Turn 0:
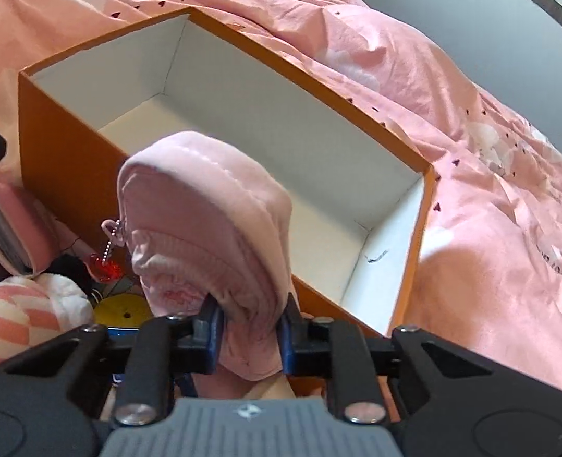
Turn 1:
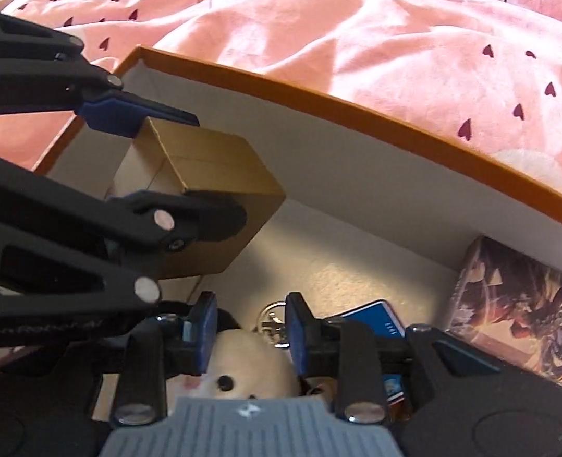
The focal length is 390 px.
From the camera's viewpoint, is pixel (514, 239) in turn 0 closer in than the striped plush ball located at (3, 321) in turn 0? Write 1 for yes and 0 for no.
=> 0
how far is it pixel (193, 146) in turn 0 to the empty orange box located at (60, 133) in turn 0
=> 0.16 meters
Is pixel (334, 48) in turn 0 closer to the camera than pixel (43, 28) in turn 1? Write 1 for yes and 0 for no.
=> 0
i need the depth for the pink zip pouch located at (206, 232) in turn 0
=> 0.11 meters
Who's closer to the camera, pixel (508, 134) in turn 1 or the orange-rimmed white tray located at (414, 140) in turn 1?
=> the orange-rimmed white tray located at (414, 140) in turn 1
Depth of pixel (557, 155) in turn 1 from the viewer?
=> 0.22 meters
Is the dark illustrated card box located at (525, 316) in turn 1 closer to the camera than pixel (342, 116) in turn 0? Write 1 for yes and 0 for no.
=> 1
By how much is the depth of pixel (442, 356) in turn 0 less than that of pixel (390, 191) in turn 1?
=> 0.12 meters
